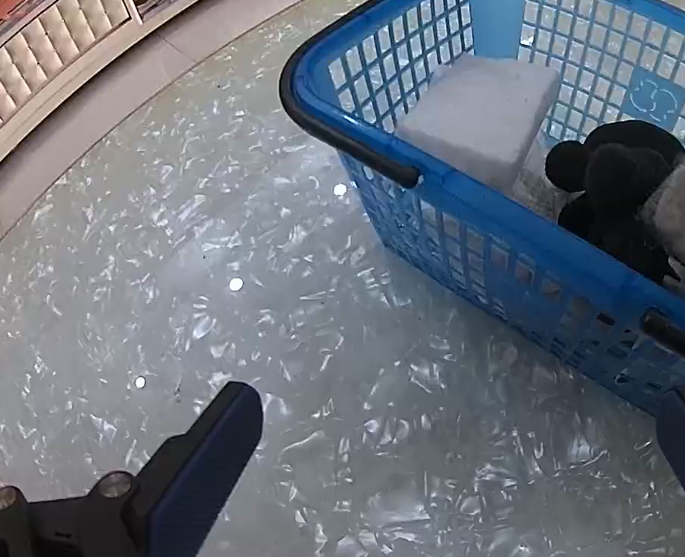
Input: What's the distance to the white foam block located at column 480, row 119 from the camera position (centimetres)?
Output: around 19.9 cm
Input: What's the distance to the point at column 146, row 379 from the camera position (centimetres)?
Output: around 28.5 cm
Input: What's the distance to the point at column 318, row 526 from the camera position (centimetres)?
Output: around 22.3 cm
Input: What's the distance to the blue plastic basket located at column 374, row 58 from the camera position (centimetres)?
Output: around 22.9 cm
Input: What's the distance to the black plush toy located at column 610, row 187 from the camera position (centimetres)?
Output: around 16.2 cm
